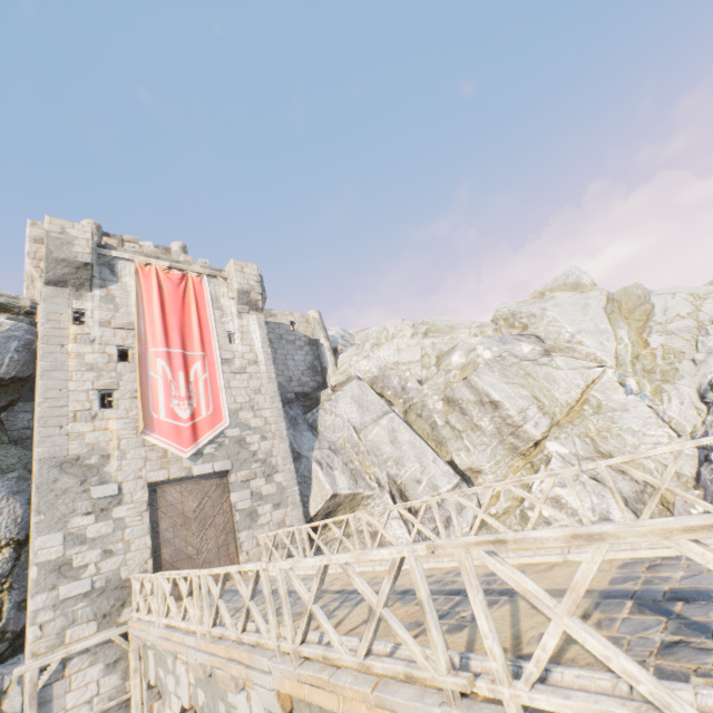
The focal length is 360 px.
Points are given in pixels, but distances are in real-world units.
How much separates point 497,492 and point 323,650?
1611cm

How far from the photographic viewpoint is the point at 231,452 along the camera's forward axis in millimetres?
15094

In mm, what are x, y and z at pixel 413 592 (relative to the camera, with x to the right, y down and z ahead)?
(988, 4056, 6137)

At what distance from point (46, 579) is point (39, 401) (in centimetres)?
538

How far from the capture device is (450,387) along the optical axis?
2202 cm

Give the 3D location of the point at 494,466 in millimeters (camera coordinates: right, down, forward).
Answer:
(7212, 5752, 18688)

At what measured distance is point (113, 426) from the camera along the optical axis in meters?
12.8

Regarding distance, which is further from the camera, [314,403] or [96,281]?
[314,403]

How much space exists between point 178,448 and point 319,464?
6951 millimetres

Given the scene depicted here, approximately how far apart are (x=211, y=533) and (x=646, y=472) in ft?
60.8

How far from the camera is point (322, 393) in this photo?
22.5 metres

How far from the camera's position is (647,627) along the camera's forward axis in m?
3.30

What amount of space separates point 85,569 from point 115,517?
1523 millimetres

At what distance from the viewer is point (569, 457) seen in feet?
55.4

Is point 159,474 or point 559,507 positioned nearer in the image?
point 159,474

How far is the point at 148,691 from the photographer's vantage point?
10.1m

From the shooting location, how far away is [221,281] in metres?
18.5

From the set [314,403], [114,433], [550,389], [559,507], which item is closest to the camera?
[114,433]

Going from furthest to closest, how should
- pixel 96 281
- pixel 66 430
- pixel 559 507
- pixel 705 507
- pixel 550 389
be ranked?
pixel 550 389
pixel 559 507
pixel 96 281
pixel 66 430
pixel 705 507

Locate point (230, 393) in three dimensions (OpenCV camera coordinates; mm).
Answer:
(-5747, 1696, 16203)

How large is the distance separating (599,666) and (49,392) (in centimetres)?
1541

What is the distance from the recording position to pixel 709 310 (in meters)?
20.2

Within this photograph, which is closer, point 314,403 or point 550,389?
point 550,389
